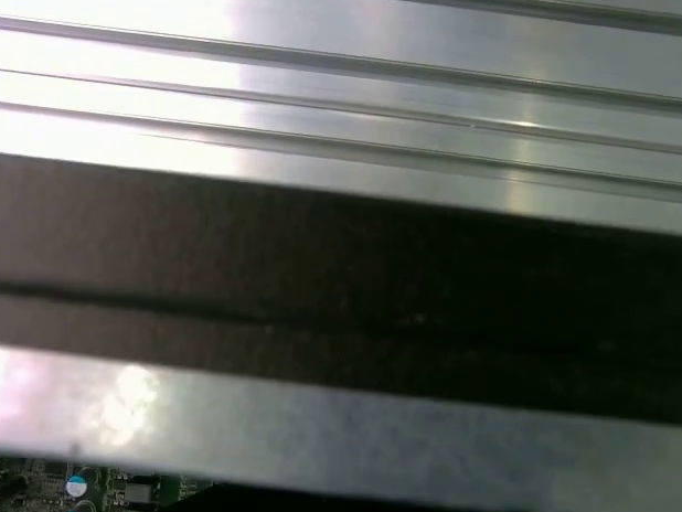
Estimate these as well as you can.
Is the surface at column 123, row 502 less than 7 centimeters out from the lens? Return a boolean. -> false
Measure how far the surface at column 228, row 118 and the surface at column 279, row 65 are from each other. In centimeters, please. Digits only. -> 3.3
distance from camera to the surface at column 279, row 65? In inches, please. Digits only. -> 7.8
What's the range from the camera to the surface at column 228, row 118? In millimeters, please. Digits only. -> 200
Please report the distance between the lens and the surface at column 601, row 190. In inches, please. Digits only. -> 7.6
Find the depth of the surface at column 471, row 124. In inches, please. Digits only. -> 7.8
